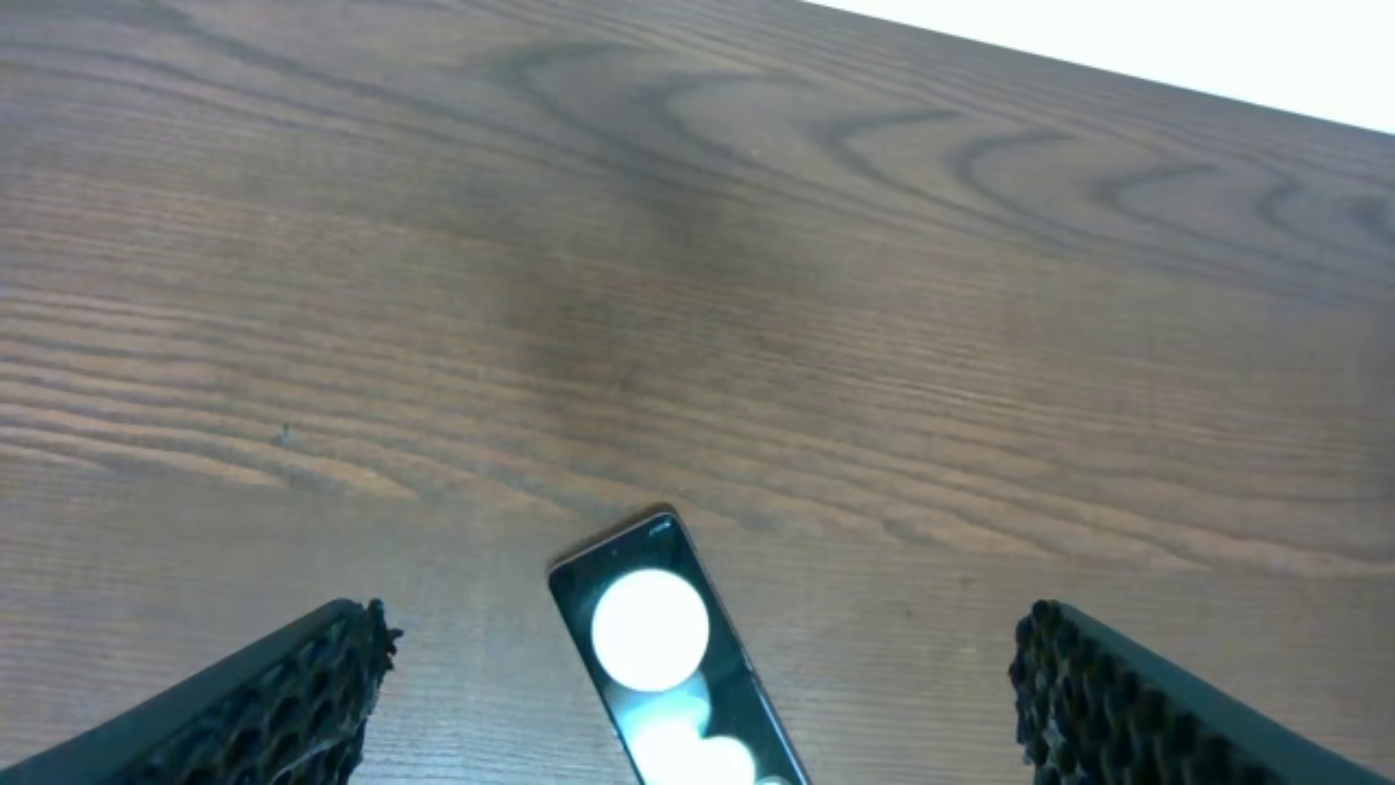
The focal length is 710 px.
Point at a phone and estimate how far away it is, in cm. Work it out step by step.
Location: (685, 698)
Opposite edges: (606, 707), (738, 641)
Apparent size = √((738 - 606)² + (707 - 641)²) = 148 px
Actual size ≈ 6.9 cm
Depth = focal length × actual size / apparent size = 710 × 6.9 / 148 = 33.1 cm
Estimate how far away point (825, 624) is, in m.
0.363
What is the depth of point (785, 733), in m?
0.342
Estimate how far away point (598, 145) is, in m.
0.413
